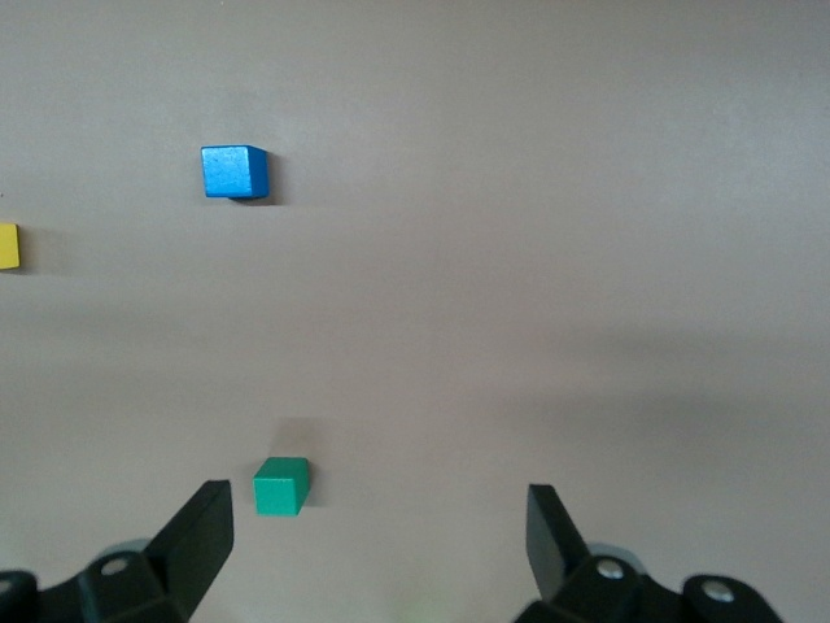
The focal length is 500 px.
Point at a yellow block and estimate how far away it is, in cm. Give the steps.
Pixel: (9, 249)
Opposite edges: (9, 223), (9, 268)
Span in pixels = 268 − 223 = 45 px
Actual span ≈ 5.0 cm
Distance from the camera = focal length × actual span / span in pixels = 500 × 5.0 / 45 = 55.6 cm
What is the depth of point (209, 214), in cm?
56.3
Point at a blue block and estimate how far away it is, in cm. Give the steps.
Pixel: (235, 169)
Opposite edges: (204, 171), (267, 171)
Span in pixels = 267 − 204 = 63 px
Actual span ≈ 6.4 cm
Distance from the camera = focal length × actual span / span in pixels = 500 × 6.4 / 63 = 50.8 cm
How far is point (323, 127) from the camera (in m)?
0.536
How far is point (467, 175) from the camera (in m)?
0.536
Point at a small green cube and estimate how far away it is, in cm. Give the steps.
Pixel: (280, 480)
Opposite edges: (281, 457), (281, 515)
Span in pixels = 515 − 457 = 58 px
Actual span ≈ 6.6 cm
Distance from the camera = focal length × actual span / span in pixels = 500 × 6.6 / 58 = 56.9 cm
